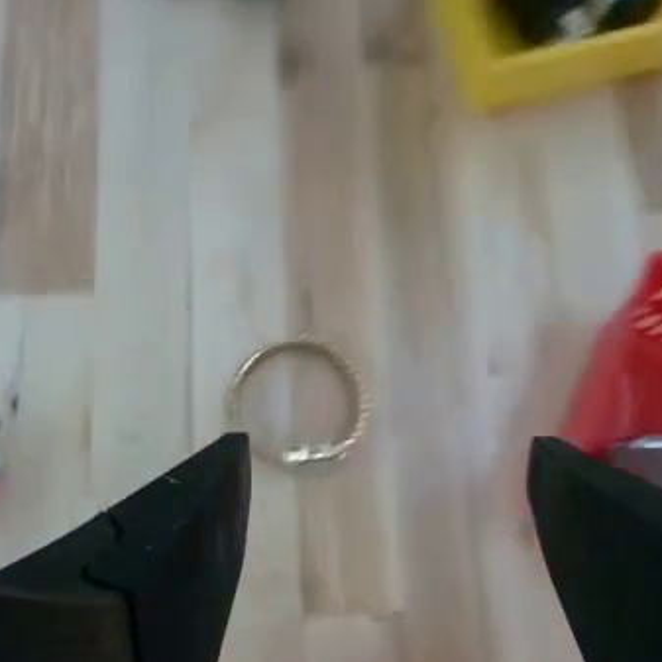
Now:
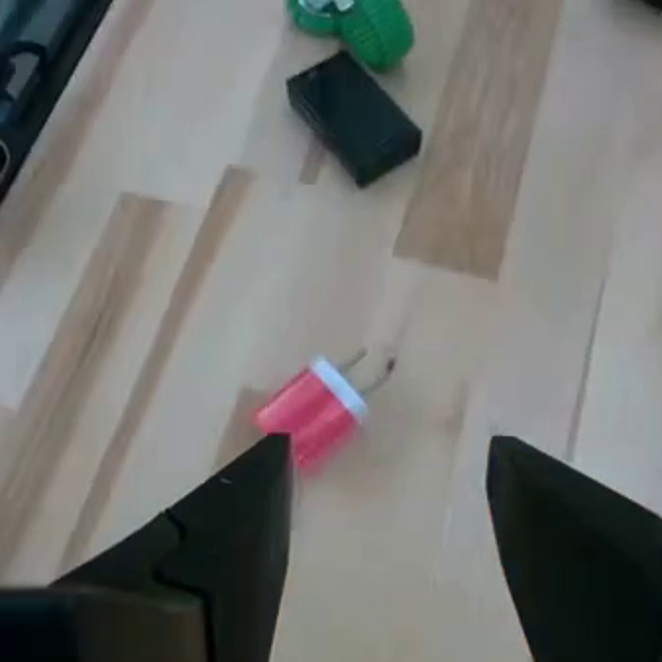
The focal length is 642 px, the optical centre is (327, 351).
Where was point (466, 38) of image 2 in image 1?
[10, 42]
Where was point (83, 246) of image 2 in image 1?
out of view
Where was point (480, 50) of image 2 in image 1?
[27, 52]
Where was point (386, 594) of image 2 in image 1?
hidden
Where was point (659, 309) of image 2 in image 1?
[242, 276]
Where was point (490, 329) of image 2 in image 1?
[97, 340]
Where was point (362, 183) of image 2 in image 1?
out of view
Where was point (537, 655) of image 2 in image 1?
on the gripper
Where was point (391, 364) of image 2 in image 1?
[15, 402]
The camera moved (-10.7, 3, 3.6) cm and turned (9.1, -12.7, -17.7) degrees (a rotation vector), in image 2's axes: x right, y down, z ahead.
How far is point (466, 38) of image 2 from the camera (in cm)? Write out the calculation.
Match in image 1: (10, 42)
Lens distortion: small
Without the rotation = (10, 42) rotated by (-9.1, 12.7, 17.7) degrees = (263, 123)
Disparity in x = 263 - 466 = -203 px
Pixels from centre = 263 - 327 = -64 px
Depth = (focal length * move right - pixels from centre * move ahead) / disparity = (642 * (-10.7) - (-64) * 3.6) / (-203) = (-6869.4 - (-230.4)) / (-203) = -6639 / (-203) = 32.7 cm
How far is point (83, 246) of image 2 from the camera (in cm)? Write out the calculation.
Match in image 1: out of view, so can't triangulate
Estimated depth: about 29.2 cm
